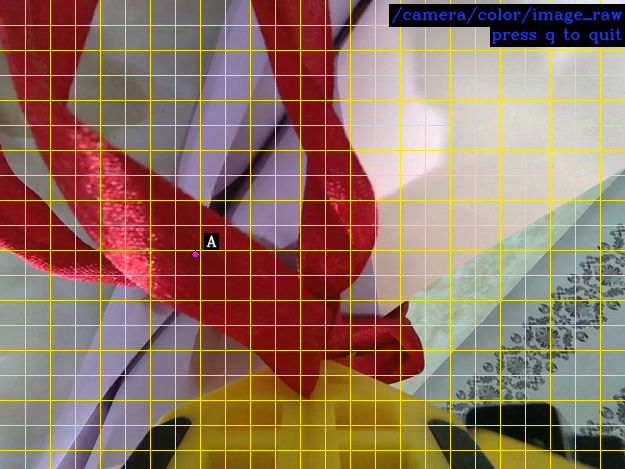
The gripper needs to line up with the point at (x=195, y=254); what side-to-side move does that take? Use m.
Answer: Left 0.018 m.
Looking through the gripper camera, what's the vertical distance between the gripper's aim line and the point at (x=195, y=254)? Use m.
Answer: Up 0.042 m.
